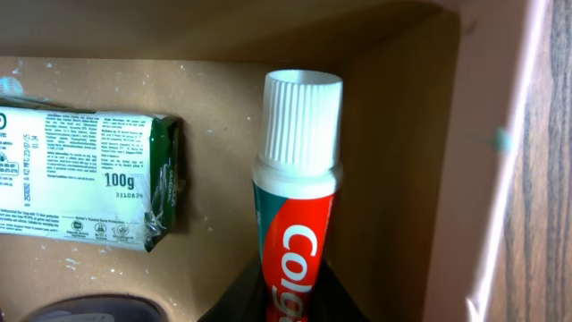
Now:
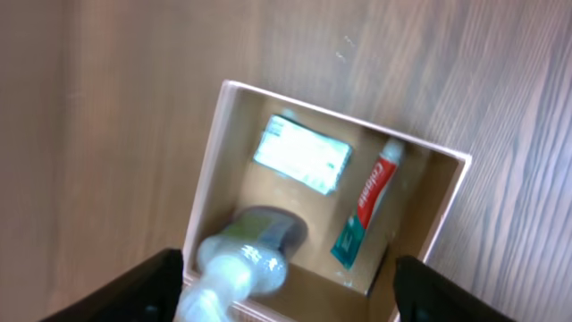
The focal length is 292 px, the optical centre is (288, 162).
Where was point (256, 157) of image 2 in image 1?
out of view
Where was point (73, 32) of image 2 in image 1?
out of view
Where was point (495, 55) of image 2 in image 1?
out of view
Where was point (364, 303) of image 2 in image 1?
out of view
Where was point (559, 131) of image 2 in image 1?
out of view
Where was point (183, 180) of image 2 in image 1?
out of view
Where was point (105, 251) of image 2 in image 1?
out of view
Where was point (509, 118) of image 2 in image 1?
out of view
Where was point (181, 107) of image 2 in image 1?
out of view
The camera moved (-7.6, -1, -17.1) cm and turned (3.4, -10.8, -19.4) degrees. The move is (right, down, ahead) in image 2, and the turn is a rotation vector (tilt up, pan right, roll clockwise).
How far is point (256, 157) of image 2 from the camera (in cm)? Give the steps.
Match in image 1: out of view, so can't triangulate
Depth ≈ 31.3 cm
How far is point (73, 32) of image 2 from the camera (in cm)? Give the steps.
Match in image 1: out of view, so can't triangulate
Depth ≈ 37.9 cm
